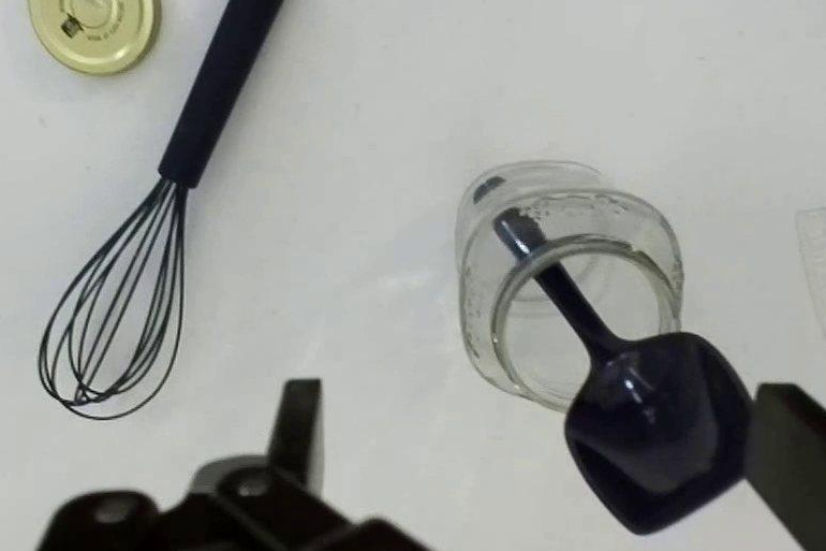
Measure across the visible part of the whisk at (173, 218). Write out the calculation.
True span ≈ 27.0 cm
Opposite edges: (76, 414), (282, 1)
Span in the image = √((282 − 76)² + (414 − 1)²) = 462 px
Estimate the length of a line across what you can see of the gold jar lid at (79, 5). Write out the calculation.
True span ≈ 6.8 cm
Opposite edges: (29, 5), (159, 5)
Span in the image = 159 − 29 = 130 px
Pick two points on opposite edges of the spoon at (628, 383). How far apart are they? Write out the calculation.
True span ≈ 4.9 cm
Opposite edges: (565, 422), (703, 339)
Span in the image = √((703 − 565)² + (422 − 339)²) = 161 px
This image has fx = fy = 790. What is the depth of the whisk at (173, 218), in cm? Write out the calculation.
Depth = focal length × true span ÷ span in the image = 790 × 27.0 ÷ 462 = 46.2 cm
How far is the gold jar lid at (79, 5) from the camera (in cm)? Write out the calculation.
Depth = focal length × true span ÷ span in the image = 790 × 6.8 ÷ 130 = 41.3 cm
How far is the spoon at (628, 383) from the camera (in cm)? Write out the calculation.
Depth = focal length × true span ÷ span in the image = 790 × 4.9 ÷ 161 = 24.0 cm
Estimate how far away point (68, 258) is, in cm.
44.8
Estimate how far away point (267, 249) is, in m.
0.439
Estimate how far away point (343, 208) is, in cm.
43.0
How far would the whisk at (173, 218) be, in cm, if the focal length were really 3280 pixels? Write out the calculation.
Depth = focal length × true span ÷ span in the image = 3280 × 27.0 ÷ 462 = 191.7 cm
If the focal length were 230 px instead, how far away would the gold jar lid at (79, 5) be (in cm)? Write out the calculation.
Depth = focal length × true span ÷ span in the image = 230 × 6.8 ÷ 130 = 12.0 cm
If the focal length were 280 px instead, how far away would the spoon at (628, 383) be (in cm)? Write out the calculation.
Depth = focal length × true span ÷ span in the image = 280 × 4.9 ÷ 161 = 8.5 cm
